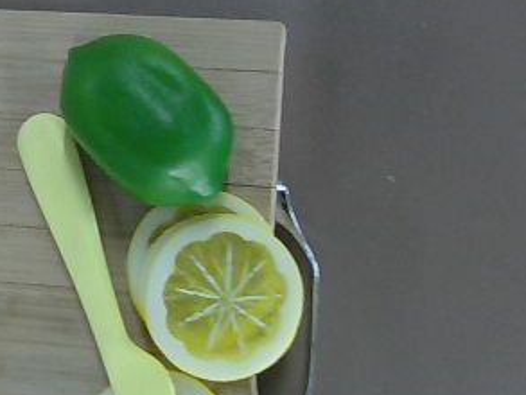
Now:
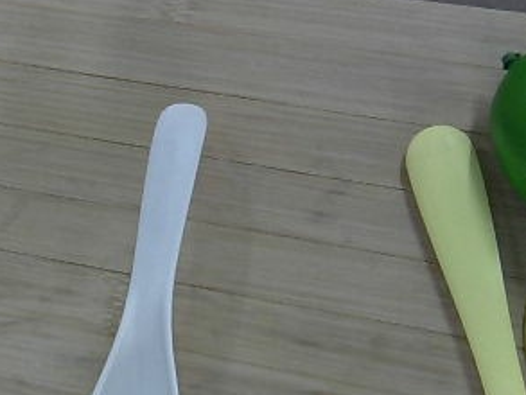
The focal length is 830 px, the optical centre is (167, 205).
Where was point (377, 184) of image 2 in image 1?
[3, 167]
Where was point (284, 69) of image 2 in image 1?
out of view
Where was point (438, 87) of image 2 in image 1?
[45, 81]
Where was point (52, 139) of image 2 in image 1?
out of view
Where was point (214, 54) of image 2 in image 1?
out of view
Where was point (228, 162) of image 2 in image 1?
out of view
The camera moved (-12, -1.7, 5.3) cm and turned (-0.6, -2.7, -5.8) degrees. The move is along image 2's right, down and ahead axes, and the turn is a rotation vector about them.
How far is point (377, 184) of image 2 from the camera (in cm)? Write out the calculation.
Same point in image 1: (3, 167)
Lens distortion: small
With the camera's turn undone = (3, 167) rotated by (0.6, 2.7, 5.8) degrees = (48, 144)
Parallax in x = 48 - 377 = -329 px
Pixels from centre = 48 - 167 = -119 px
Depth = (focal length * move right - pixels from centre * move ahead) / parallax = (830 * (-12) - (-119) * 5.3) / (-329) = (-9960 - (-630.7)) / (-329) = -9329.3 / (-329) = 28.4 cm
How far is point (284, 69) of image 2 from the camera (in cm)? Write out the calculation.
Same point in image 1: out of view, so can't triangulate
Depth ≈ 29.0 cm
